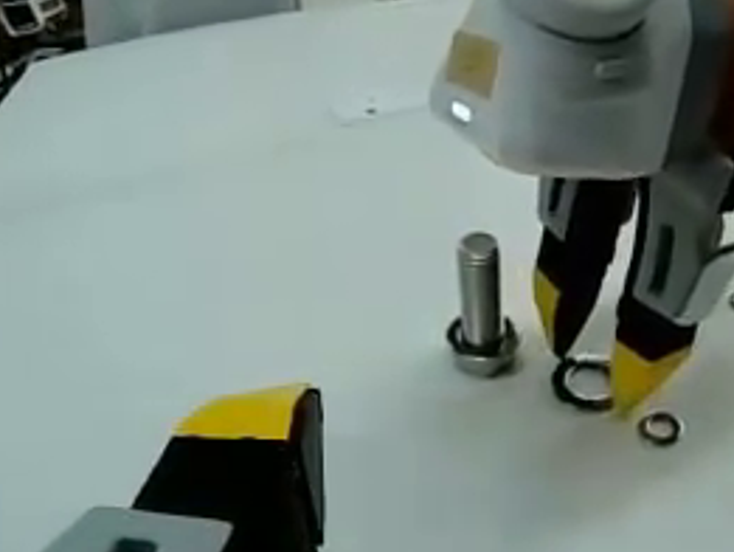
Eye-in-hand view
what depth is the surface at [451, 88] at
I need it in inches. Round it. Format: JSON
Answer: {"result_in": 7}
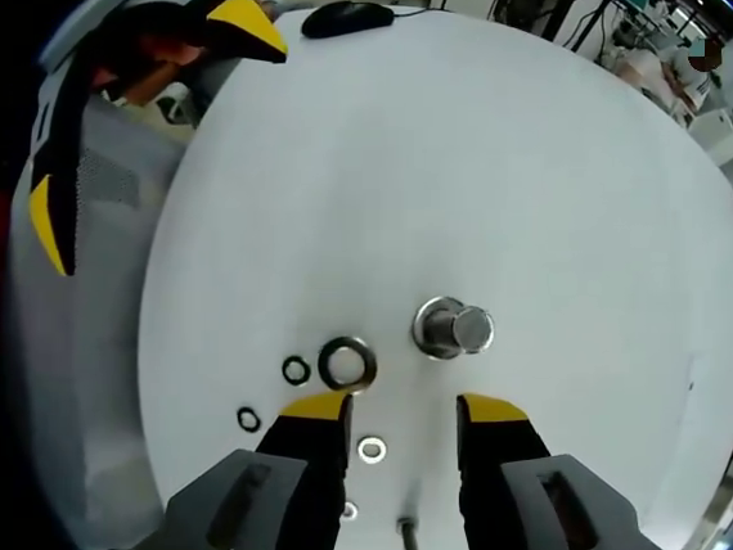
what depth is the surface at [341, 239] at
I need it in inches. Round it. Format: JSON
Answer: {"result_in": 7}
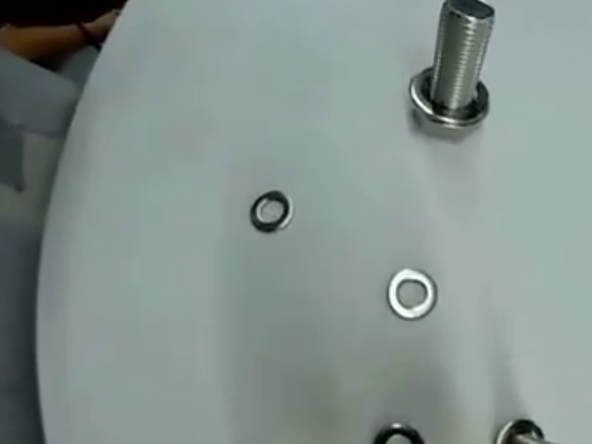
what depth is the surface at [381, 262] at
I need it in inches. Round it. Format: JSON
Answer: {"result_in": 6}
